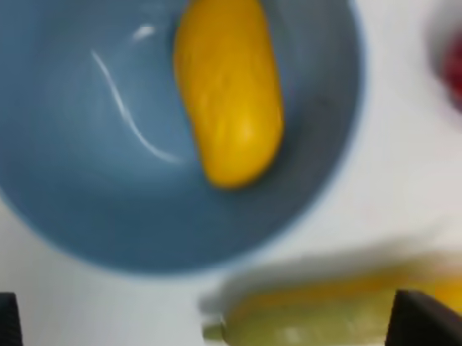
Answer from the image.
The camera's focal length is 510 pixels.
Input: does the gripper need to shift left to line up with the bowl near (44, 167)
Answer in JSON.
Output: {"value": true}
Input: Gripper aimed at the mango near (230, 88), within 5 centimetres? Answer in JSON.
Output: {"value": true}
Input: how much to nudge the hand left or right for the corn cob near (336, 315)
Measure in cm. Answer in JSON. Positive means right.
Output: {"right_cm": 8.7}
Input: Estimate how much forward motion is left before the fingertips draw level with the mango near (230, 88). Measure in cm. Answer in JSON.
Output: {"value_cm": 17.7}
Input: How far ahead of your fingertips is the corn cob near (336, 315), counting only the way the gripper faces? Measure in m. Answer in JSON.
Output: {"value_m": 0.156}
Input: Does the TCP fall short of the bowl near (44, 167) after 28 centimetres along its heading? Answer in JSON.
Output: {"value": false}
